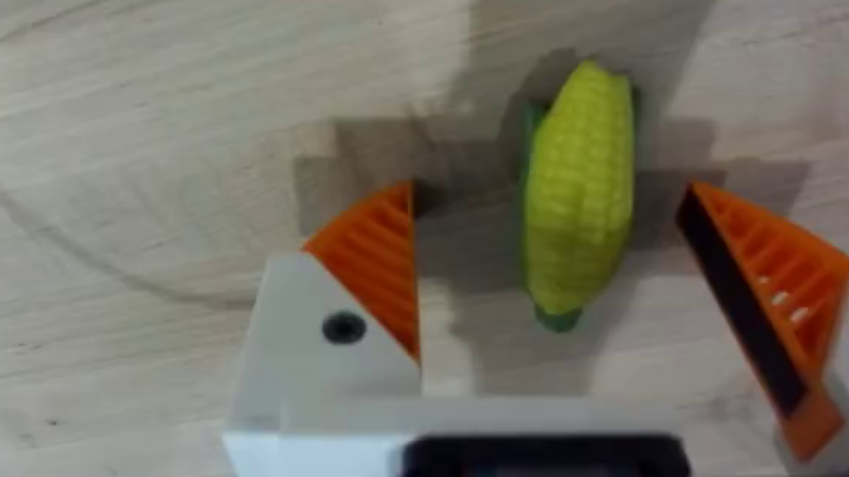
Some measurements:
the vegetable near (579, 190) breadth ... 1.3 in
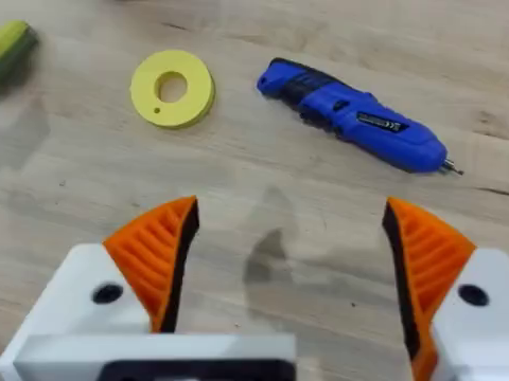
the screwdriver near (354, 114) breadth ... 2.0 in
